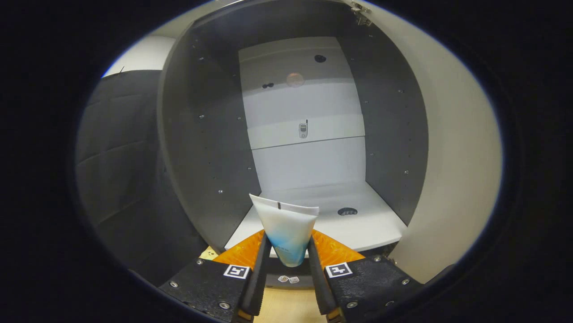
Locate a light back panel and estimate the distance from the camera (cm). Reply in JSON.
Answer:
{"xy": [309, 161], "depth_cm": 42.2}

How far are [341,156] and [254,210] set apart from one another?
0.974 ft

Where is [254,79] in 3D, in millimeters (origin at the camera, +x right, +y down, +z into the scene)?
(-113, -314, 369)

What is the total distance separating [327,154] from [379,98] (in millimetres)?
229

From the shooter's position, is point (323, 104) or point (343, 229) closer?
point (343, 229)

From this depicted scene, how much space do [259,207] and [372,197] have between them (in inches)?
12.95

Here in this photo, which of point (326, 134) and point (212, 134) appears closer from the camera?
point (212, 134)

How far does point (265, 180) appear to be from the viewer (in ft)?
1.493

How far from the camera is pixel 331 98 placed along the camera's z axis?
364 mm

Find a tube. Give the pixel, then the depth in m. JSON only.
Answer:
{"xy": [286, 233], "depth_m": 0.103}

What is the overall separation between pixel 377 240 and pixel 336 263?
176mm

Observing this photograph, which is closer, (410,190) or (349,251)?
(349,251)

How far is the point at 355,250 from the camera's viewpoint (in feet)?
0.601

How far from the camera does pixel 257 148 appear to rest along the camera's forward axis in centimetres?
42.4

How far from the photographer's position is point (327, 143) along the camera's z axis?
1.313ft

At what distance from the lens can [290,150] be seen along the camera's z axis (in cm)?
41.7

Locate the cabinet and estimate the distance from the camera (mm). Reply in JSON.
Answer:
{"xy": [206, 134], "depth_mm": 227}

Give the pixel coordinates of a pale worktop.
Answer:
(286, 309)

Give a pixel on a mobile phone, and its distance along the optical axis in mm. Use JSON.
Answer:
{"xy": [303, 130], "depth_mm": 396}

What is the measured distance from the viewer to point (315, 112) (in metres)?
0.380

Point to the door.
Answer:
(456, 157)

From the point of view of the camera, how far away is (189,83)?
165mm

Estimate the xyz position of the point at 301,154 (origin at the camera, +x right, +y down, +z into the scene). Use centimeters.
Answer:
(3.3, -4.2, 41.8)
